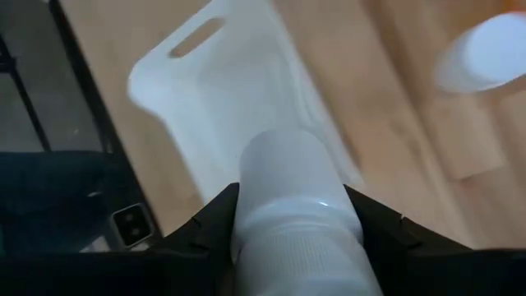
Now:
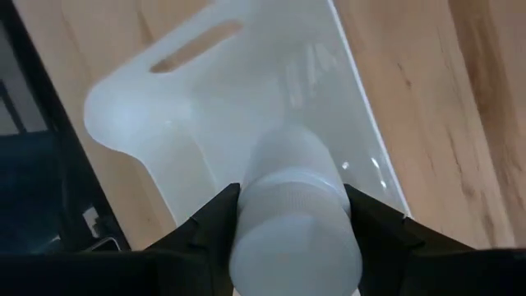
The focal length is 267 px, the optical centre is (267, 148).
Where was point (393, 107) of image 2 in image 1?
[336, 74]
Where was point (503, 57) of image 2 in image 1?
[399, 31]
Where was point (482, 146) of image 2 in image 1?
[400, 93]
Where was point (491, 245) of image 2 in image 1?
[421, 167]
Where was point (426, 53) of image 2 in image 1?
[351, 34]
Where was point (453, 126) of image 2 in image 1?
[378, 81]
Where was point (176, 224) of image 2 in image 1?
[191, 187]
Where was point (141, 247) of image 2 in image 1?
[165, 215]
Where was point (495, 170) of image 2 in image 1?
[411, 109]
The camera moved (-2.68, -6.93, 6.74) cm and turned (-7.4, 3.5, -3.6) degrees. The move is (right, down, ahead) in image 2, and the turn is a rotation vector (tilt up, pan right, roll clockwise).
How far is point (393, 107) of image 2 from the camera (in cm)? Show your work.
Match in image 1: (336, 74)
Lens distortion: small
Without the rotation = (336, 74) rotated by (7.4, -3.5, 3.6) degrees = (327, 41)
Disparity in x = 327 − 393 = -66 px
Pixels from centre = 327 − 267 = 60 px
Depth = (focal length × move right − pixels from centre × move ahead) / disparity = (267 × (-2.68) − 60 × 6.74) / (-66) = (-715.56 − 404.4) / (-66) = -1119.96 / (-66) = 17.0 cm
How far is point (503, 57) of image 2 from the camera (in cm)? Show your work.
Match in image 1: (399, 31)
Lens distortion: small
Without the rotation = (399, 31) rotated by (7.4, -3.5, 3.6) degrees = (395, 0)
Disparity in x = 395 − 503 = -108 px
Pixels from centre = 395 − 267 = 128 px
Depth = (focal length × move right − pixels from centre × move ahead) / disparity = (267 × (-2.68) − 128 × 6.74) / (-108) = (-715.56 − 862.72) / (-108) = -1578.28 / (-108) = 14.6 cm
